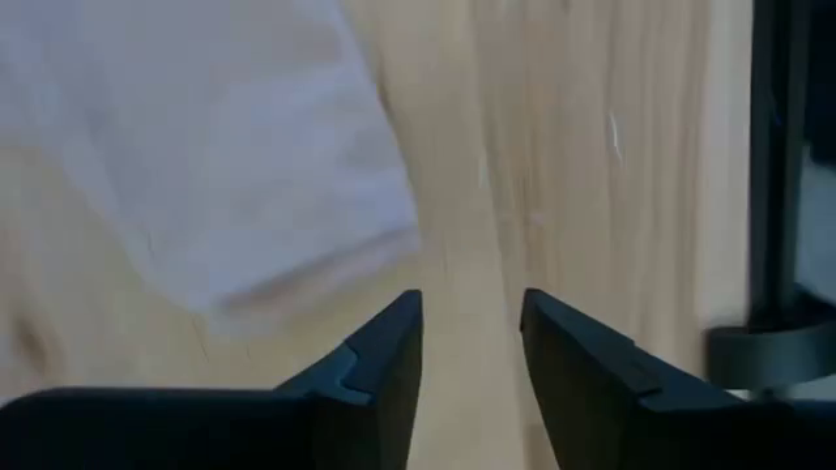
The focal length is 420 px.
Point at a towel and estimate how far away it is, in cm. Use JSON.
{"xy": [196, 102], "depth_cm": 14.6}
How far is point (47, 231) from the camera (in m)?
0.154
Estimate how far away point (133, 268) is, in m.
0.159
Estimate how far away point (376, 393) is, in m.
0.059
